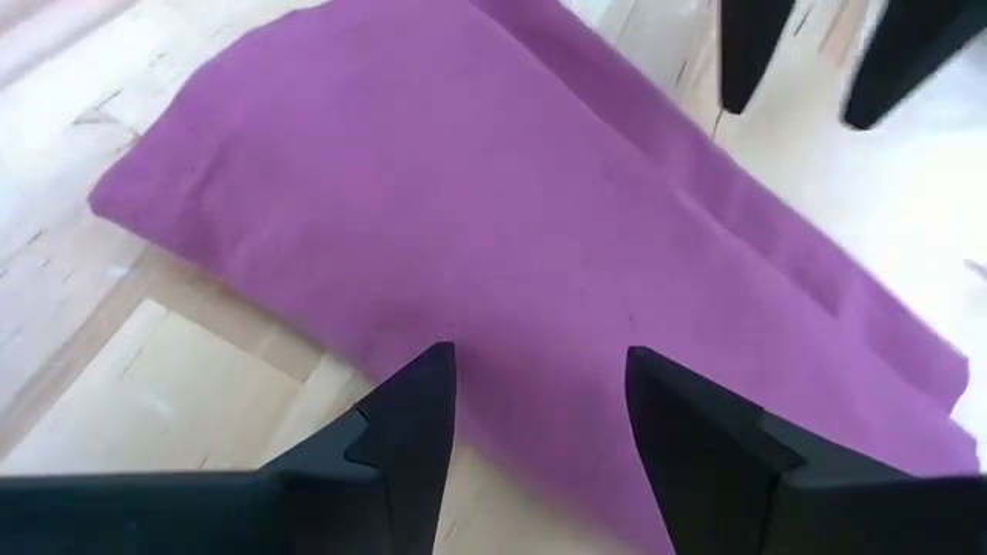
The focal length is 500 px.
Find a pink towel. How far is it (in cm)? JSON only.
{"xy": [395, 167], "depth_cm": 13.3}
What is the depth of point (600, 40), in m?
0.170
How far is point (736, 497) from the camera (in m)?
0.066
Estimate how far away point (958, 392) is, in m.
0.174
